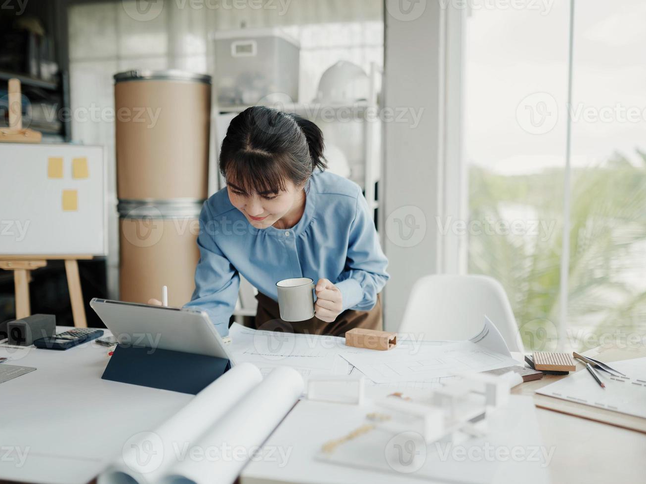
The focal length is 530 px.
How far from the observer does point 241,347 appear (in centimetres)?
127

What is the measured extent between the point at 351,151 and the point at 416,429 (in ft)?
7.00

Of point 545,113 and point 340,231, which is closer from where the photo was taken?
point 340,231

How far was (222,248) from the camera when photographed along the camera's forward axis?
149 centimetres

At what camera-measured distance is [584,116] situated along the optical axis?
273 centimetres

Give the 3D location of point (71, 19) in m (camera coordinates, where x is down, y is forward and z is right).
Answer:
(-1.59, 3.75, -1.79)

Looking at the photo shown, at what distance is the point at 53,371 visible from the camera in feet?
3.68

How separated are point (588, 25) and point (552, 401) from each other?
2408 mm

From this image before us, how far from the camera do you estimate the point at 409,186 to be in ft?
8.83

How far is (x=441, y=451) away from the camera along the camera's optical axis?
0.71 meters

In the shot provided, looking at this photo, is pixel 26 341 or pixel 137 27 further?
pixel 137 27

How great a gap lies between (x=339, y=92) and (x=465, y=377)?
84.7 inches

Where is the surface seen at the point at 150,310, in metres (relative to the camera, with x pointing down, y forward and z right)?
(0.13, 0.97, -0.32)

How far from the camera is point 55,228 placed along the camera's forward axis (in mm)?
2476

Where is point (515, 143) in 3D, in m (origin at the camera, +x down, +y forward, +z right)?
(-0.60, 3.27, 1.17)

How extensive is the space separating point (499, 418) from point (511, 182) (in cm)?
295

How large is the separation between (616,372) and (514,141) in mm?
2383

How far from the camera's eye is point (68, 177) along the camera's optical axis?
250 centimetres

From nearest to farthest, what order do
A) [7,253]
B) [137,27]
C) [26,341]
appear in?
[26,341] → [7,253] → [137,27]

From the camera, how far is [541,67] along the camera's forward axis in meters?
3.05

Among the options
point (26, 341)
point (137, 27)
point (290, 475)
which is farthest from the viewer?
point (137, 27)

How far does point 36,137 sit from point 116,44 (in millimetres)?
1503

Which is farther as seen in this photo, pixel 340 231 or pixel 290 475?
pixel 340 231
